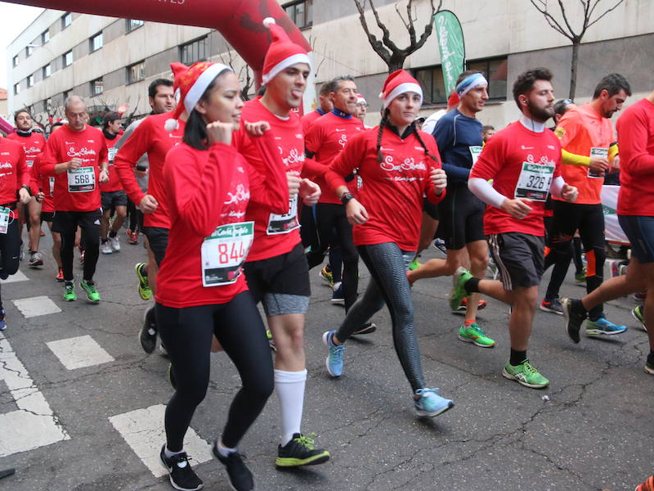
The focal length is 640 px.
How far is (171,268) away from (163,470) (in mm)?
1115

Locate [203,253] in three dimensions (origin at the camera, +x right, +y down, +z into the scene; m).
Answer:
(-0.49, 0.03, 2.55)

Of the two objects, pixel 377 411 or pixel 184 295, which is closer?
pixel 184 295

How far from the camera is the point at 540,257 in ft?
13.5

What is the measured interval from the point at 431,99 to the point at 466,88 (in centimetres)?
1474

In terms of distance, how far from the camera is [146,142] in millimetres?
4715

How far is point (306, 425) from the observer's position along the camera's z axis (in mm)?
3551

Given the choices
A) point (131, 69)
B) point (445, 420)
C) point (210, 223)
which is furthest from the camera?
point (131, 69)

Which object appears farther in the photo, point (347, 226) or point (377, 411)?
point (347, 226)

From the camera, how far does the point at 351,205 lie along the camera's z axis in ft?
11.7

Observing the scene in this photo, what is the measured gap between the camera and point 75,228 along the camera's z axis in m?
6.75

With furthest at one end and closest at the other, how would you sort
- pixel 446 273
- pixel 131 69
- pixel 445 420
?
pixel 131 69 → pixel 446 273 → pixel 445 420

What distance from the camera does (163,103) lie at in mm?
5109

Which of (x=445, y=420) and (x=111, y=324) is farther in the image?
(x=111, y=324)

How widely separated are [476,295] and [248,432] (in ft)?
8.03

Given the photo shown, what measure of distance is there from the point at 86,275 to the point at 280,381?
4313mm

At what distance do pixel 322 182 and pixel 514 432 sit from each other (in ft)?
9.72

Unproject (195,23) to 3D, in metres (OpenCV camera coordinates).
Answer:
(-1.68, -2.85, 8.18)

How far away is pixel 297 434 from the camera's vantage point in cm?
307

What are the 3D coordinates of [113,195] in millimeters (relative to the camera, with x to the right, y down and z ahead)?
(-3320, -781, 9916)

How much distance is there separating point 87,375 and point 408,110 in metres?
2.82

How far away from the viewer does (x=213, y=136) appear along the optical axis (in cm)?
245

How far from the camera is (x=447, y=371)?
14.5ft
